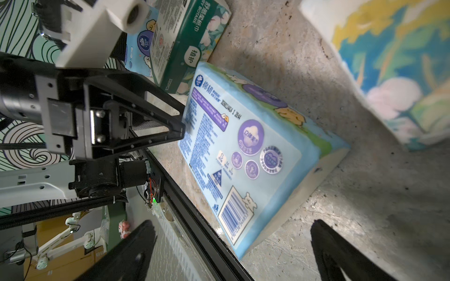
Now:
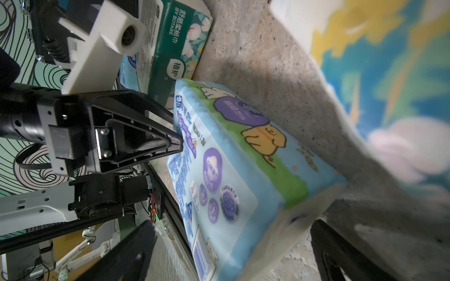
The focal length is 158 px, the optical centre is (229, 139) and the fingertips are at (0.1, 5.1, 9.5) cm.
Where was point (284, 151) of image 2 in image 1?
[307, 124]
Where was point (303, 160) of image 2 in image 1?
[322, 131]
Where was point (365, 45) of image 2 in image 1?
[370, 36]
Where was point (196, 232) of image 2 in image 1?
[228, 192]
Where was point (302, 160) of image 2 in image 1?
[321, 131]
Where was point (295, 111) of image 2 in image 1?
[304, 96]
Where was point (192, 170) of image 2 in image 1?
[219, 143]
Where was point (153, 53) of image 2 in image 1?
[175, 38]
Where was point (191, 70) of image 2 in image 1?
[205, 59]
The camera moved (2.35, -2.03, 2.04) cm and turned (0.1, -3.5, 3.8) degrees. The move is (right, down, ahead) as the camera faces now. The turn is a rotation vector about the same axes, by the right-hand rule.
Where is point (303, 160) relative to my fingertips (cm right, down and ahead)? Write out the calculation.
In image 1: (322, 131)
Lens distortion: small, but non-square pixels can throw off triangulation
Depth ≈ 8.5 cm
Right of the camera = (x - centre x) × depth / focal length = (303 - 229) × 8.5 / 158 = 4.0 cm
Down from the camera = (y - centre y) × depth / focal length = (160 - 139) × 8.5 / 158 = 1.1 cm
Offset = (right, down, depth) - fingertips = (4.0, 1.1, 8.5) - (0.1, 5.1, 9.5) = (3.9, -4.0, -1.0) cm
Between the fingers? no
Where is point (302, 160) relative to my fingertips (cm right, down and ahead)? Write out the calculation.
In image 1: (321, 131)
Lens distortion: small
Corrected for the turn = (321, 131) rotated by (-0.1, 3.5, -3.8) degrees = (334, 124)
Parallax in y = 124 - 160 = -36 px
Pixels from centre = 124 - 139 = -15 px
Depth = (focal length × move down - pixels from centre × move ahead) / parallax = (158 × (-2.03) - (-15) × 2.04) / (-36) = (-320.74 - (-30.6)) / (-36) = -290.14 / (-36) = 8.1 cm
Right of the camera = (x - centre x) × depth / focal length = (302 - 229) × 8.1 / 158 = 3.7 cm
Down from the camera = (y - centre y) × depth / focal length = (160 - 139) × 8.1 / 158 = 1.1 cm
Offset = (right, down, depth) - fingertips = (3.7, 1.1, 8.1) - (0.1, 5.1, 9.5) = (3.6, -4.0, -1.4) cm
Between the fingers? no
